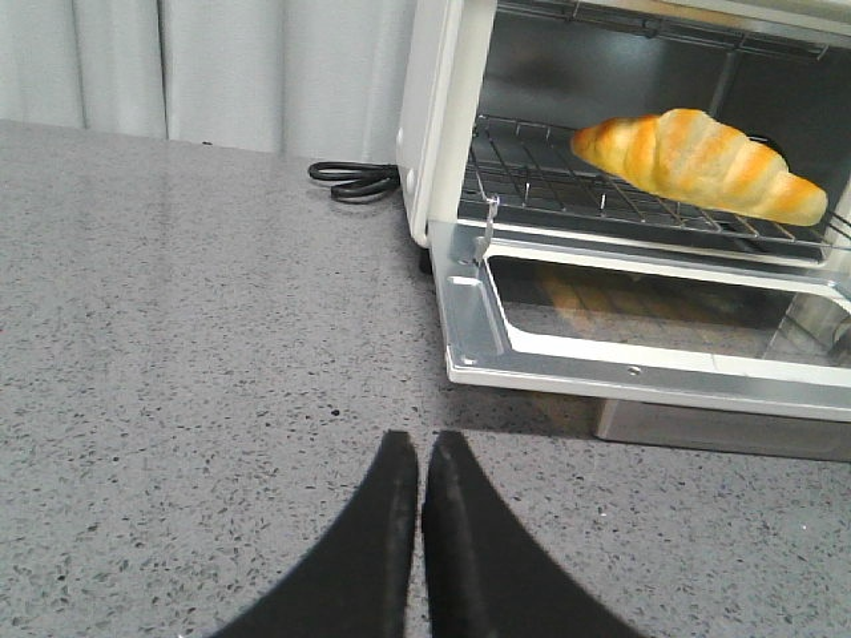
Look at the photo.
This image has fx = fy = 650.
gripper opening for the bread near (681, 156): 5.3 centimeters
